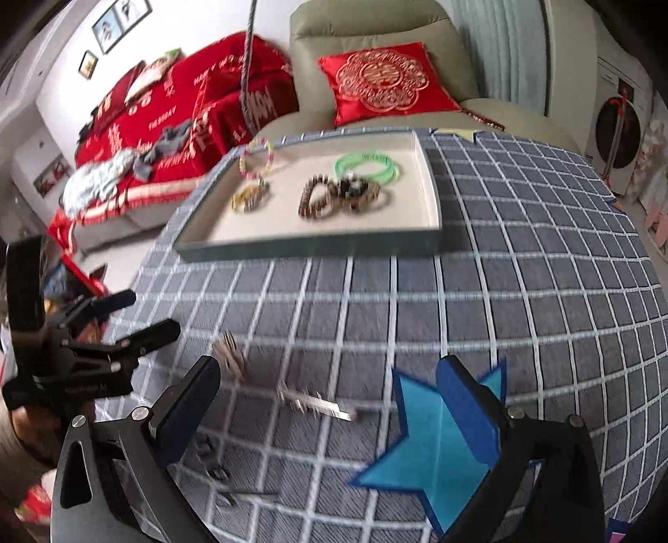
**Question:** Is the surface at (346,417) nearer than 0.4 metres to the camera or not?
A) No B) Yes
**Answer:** B)

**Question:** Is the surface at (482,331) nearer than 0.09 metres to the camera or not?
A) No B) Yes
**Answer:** A)

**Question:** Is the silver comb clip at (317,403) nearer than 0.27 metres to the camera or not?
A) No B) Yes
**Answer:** B)

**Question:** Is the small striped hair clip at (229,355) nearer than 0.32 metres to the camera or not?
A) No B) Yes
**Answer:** B)

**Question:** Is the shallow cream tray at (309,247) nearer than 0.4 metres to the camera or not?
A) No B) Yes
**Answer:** B)

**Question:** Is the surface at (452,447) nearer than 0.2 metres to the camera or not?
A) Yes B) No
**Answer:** A)

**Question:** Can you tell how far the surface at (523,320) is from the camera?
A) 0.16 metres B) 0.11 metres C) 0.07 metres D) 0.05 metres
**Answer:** A)

